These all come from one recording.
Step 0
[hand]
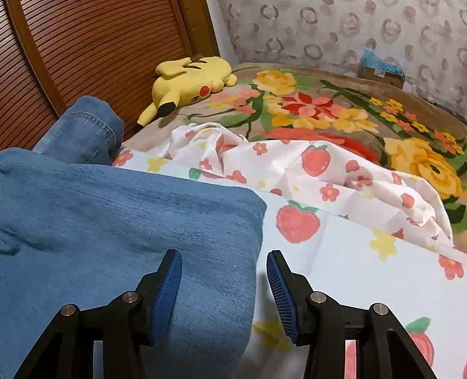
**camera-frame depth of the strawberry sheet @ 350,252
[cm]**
14.2 centimetres

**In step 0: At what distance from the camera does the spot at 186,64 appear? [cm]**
82.5 centimetres

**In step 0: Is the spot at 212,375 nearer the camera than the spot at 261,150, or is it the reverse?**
the spot at 212,375

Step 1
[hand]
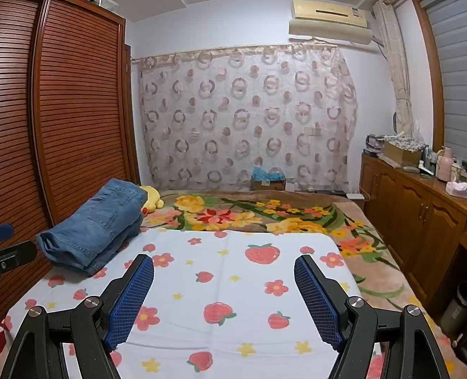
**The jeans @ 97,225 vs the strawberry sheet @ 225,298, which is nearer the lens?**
the strawberry sheet

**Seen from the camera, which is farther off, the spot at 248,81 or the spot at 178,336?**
the spot at 248,81

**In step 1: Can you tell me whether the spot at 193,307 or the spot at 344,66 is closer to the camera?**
the spot at 193,307

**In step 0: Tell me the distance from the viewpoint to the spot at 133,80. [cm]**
73.9 centimetres

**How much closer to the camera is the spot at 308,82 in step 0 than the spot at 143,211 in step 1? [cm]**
33.3 centimetres

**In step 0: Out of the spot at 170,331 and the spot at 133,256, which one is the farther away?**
the spot at 133,256

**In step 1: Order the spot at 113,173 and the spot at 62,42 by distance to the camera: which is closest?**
the spot at 62,42

